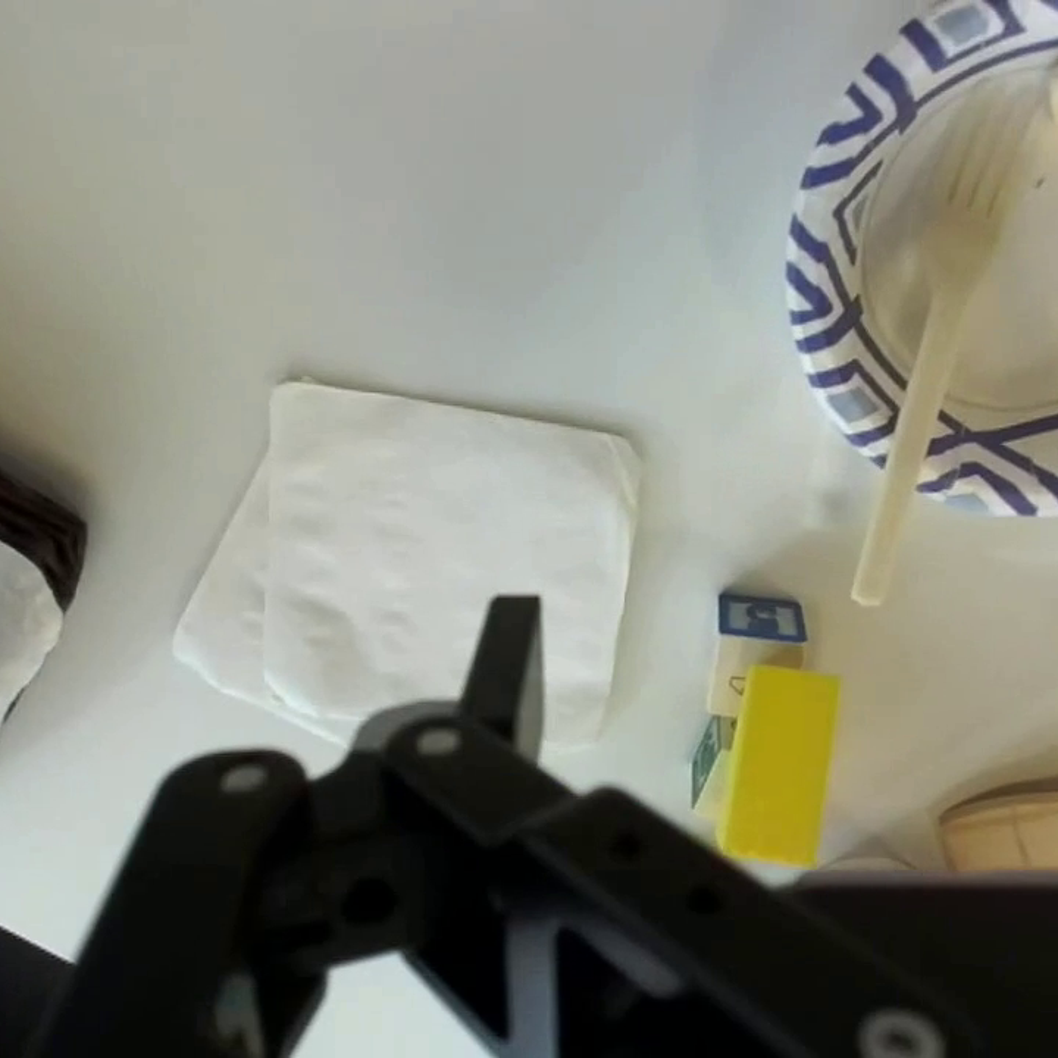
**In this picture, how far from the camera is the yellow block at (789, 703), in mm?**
334 mm

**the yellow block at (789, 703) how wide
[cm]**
3.0 cm

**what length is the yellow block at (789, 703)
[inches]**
2.5 in

